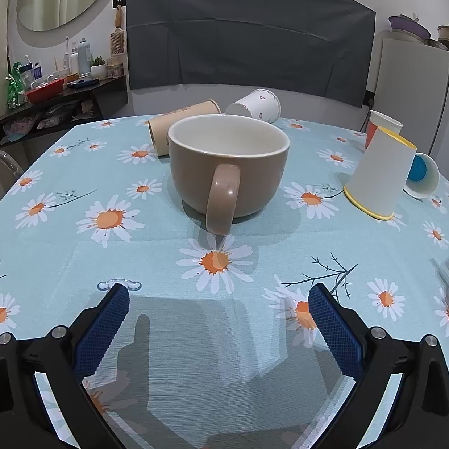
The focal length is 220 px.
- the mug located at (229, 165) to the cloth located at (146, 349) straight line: 0.12m
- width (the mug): 0.08m
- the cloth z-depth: 0.11m
